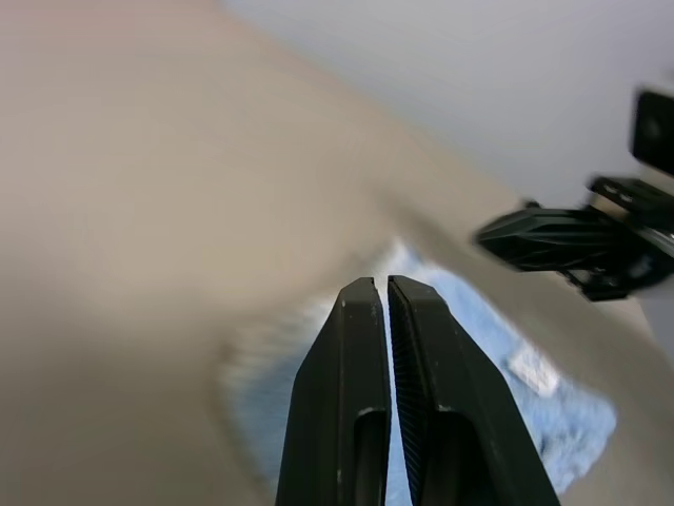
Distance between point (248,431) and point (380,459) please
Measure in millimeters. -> Approx. 91 mm
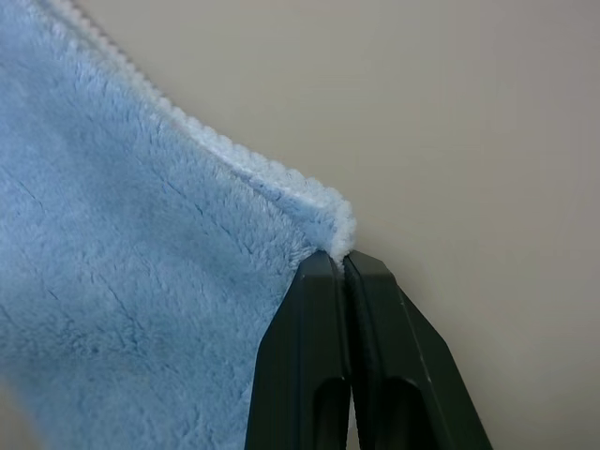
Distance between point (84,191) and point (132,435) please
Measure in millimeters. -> Approx. 66 mm
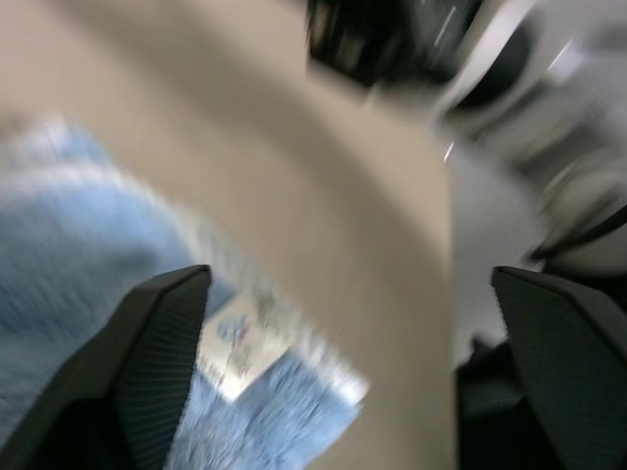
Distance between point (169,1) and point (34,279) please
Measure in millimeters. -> Approx. 244 mm
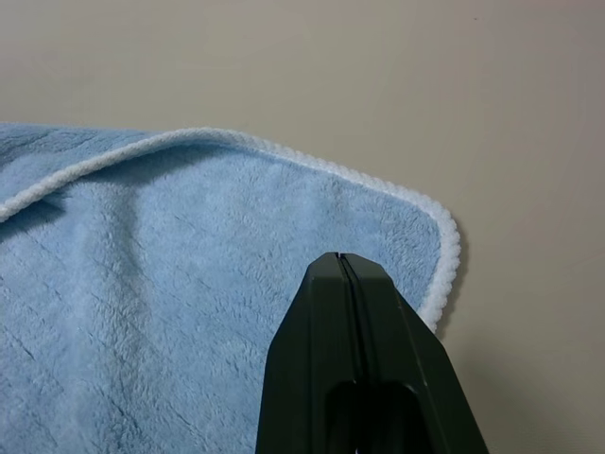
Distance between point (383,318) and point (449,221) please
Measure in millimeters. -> Approx. 106 mm
